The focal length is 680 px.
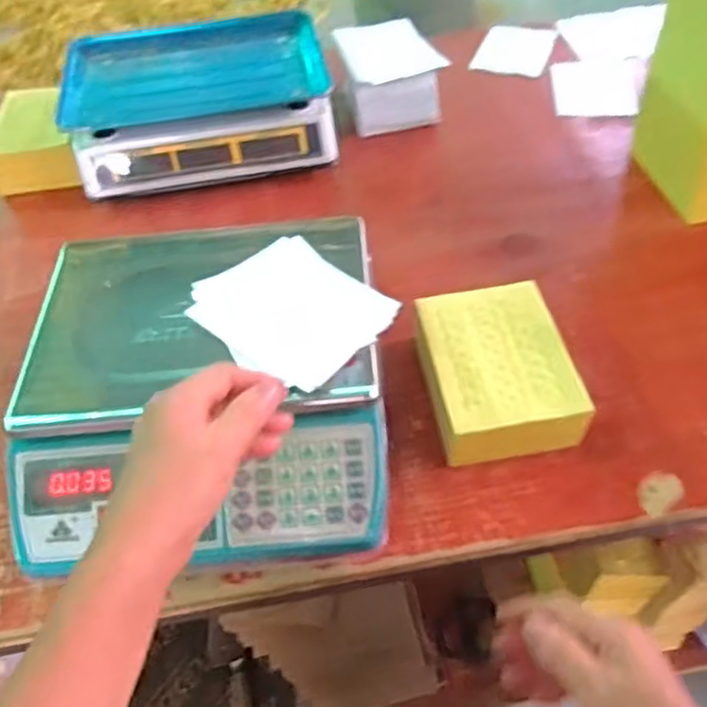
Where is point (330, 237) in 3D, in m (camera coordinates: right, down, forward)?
(-0.021, -0.109, 0.649)

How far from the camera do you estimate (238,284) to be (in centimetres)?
61.7

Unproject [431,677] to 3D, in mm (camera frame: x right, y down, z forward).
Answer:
(106, 441, 905)

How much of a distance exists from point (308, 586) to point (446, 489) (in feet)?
0.466

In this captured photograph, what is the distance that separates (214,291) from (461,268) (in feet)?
0.957

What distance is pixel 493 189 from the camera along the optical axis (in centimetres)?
85.3

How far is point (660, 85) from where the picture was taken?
773 millimetres

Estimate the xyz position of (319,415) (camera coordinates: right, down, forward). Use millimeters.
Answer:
(-26, 49, 536)

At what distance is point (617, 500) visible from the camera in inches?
22.03

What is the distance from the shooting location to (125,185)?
851mm

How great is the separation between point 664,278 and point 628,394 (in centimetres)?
16.6

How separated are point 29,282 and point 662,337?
2.273 ft

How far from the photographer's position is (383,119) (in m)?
0.906

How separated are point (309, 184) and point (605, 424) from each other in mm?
469

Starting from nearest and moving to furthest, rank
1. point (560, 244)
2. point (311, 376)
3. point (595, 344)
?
point (311, 376) → point (595, 344) → point (560, 244)

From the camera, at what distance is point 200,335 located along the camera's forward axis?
579 mm

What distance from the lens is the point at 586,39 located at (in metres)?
1.074

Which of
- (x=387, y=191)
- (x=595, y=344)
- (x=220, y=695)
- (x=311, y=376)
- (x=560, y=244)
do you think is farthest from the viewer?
(x=220, y=695)

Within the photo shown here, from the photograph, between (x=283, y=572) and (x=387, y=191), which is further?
(x=387, y=191)

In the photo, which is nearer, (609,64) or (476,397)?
(476,397)

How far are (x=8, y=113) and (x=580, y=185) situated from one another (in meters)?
0.730

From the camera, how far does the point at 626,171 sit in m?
0.838

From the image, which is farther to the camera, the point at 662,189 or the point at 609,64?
the point at 609,64
